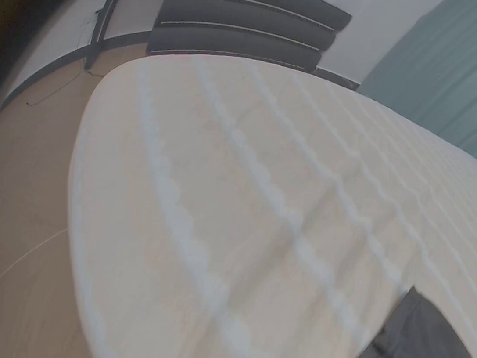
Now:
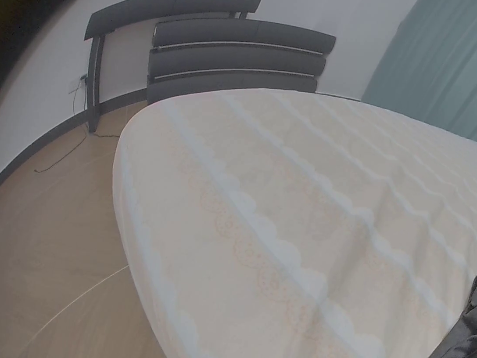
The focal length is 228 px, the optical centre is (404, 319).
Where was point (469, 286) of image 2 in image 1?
[394, 305]
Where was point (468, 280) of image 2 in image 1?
[398, 298]
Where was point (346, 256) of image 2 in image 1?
[260, 263]
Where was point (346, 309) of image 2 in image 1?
[246, 321]
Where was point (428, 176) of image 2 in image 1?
[390, 179]
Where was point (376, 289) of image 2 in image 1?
[284, 301]
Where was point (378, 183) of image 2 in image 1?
[324, 180]
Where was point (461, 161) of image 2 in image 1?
[436, 167]
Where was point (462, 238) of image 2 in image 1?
[405, 250]
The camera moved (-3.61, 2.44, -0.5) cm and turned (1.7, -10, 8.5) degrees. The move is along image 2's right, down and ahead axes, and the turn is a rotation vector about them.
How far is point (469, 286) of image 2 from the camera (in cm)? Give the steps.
Match in image 1: (394, 305)
Lens distortion: small
Without the rotation = (394, 305) rotated by (-1.7, 10, -8.5) degrees = (432, 310)
Shift in x = 432 - 469 = -37 px
Pixels from centre = 432 - 404 = 28 px
Depth = (focal length × move right - pixels from centre × move ahead) / shift = (228 × (-3.61) - 28 × (-0.5)) / (-37) = (-823.08 - (-14)) / (-37) = -809.08 / (-37) = 21.9 cm
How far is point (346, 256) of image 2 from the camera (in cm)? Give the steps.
Match in image 1: (260, 263)
Lens distortion: too large to triangulate
Depth by eye ≈ 15.9 cm
